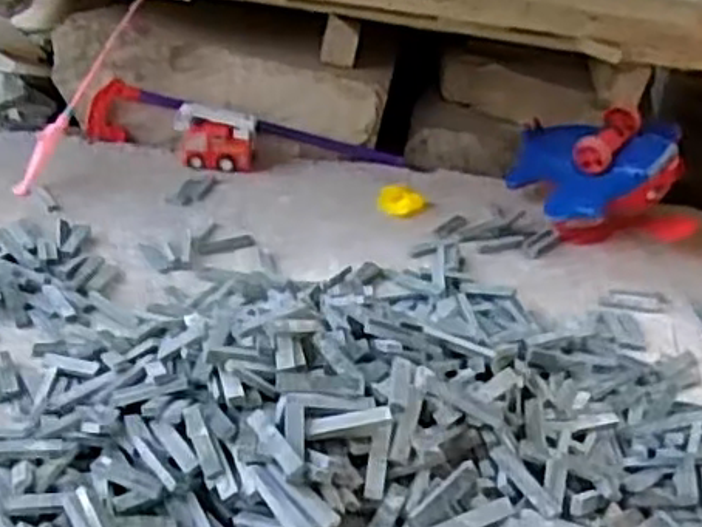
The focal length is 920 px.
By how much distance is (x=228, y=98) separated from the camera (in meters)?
1.148

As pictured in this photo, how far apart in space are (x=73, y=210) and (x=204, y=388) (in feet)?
1.327

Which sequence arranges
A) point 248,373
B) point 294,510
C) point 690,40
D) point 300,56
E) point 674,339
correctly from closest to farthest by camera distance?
point 294,510, point 248,373, point 674,339, point 690,40, point 300,56

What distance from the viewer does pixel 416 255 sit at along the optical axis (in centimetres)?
99.9

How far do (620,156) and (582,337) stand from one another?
23.8 centimetres

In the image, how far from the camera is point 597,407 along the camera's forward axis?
0.806 metres

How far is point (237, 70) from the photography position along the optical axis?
1132 millimetres

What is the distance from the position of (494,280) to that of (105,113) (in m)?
0.528

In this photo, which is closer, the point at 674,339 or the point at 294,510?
the point at 294,510

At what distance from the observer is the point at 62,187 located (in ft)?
3.409

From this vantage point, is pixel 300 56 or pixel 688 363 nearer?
pixel 688 363

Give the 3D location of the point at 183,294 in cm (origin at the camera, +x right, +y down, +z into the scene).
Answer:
(-16.2, 3.0, 88.1)

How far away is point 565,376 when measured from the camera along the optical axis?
32.50 inches

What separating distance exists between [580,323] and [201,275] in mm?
376

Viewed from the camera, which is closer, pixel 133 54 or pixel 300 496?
pixel 300 496

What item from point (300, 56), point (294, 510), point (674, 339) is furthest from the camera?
point (300, 56)

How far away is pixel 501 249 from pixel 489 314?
0.143 meters

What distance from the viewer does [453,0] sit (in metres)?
1.064

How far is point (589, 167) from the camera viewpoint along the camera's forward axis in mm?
1016

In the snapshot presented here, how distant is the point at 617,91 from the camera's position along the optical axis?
1.141m

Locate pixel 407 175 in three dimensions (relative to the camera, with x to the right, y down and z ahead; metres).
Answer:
(0.069, -0.108, 1.149)

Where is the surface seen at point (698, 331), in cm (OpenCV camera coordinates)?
(34.0, 6.8, 92.5)

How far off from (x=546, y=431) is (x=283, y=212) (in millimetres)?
462
